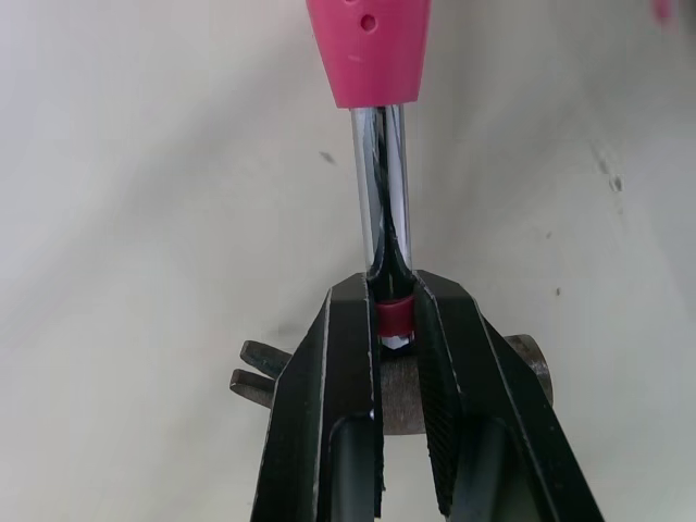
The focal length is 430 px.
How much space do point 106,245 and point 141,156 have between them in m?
0.024

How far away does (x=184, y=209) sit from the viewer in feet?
0.339

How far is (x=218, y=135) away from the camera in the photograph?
9.8cm

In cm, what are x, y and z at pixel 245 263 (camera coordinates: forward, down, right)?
(11.0, 0.0, -2.7)

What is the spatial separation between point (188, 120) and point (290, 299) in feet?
0.166

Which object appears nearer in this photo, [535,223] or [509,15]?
[509,15]

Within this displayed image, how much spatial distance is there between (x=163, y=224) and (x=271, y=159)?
0.031 m

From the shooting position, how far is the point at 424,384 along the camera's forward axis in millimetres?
79

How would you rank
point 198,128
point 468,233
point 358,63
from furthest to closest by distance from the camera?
point 468,233 → point 198,128 → point 358,63

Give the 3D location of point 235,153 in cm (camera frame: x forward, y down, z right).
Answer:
(10.0, -2.6, -2.7)

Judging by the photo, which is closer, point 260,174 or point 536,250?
point 260,174

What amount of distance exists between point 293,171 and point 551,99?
72mm

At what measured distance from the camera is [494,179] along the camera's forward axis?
115 mm

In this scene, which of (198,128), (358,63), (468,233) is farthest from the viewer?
(468,233)

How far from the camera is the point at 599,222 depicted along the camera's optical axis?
5.02 inches

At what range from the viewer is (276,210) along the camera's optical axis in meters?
0.107

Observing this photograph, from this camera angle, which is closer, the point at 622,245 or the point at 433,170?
the point at 433,170

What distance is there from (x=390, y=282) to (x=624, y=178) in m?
0.086

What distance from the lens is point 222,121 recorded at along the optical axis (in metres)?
0.097

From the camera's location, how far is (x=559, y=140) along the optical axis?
11.6 centimetres

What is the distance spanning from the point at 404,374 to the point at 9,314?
9.8 cm

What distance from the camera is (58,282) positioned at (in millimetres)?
104

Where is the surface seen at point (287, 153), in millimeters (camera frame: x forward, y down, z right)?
(102, -26, -15)
